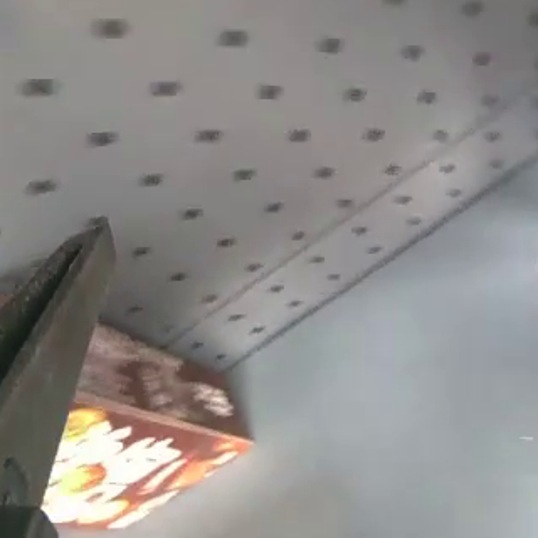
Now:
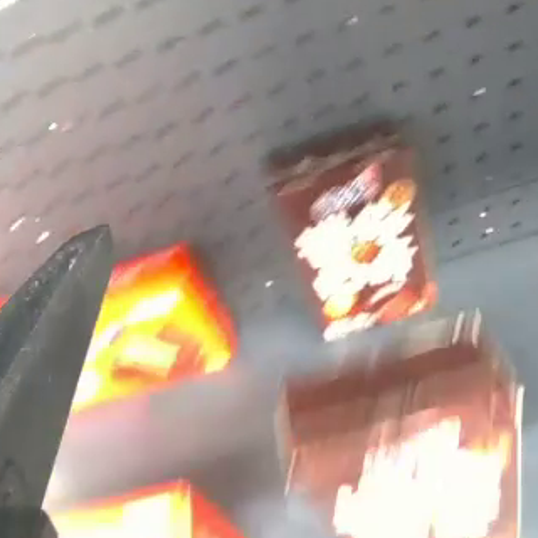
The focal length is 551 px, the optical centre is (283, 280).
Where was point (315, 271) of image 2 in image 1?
hidden
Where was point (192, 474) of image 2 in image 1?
out of view
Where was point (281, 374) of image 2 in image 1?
out of view
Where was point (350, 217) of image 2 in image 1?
hidden
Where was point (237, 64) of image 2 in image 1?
out of view
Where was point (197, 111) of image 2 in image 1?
out of view
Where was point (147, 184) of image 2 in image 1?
out of view
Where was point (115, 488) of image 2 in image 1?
out of view
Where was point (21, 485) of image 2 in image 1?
on the gripper
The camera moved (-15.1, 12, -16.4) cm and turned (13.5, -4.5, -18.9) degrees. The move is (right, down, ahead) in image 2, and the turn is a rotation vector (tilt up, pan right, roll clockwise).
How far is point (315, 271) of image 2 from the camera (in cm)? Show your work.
Match in image 1: hidden, so can't triangulate
Depth by eye ≈ 38.4 cm
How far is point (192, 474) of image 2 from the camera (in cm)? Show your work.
Match in image 1: out of view, so can't triangulate
Depth by eye ≈ 39.2 cm
